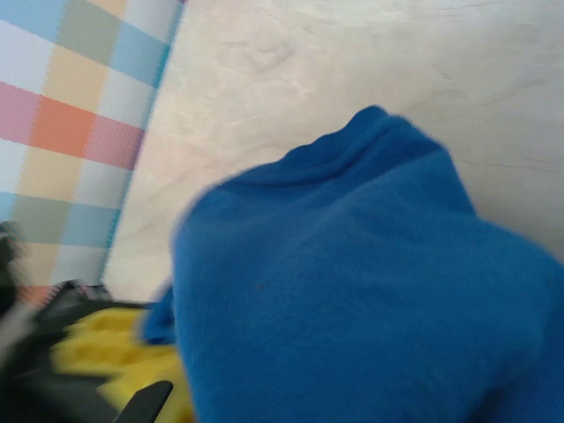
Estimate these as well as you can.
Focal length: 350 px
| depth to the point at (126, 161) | 69.8 centimeters |
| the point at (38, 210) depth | 61.5 centimeters |
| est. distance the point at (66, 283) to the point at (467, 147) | 30.3 centimeters |
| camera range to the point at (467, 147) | 26.7 centimeters |
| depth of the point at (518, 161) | 24.3 centimeters |
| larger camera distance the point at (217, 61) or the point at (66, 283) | The point at (217, 61) |
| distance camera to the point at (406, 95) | 30.7 centimeters |
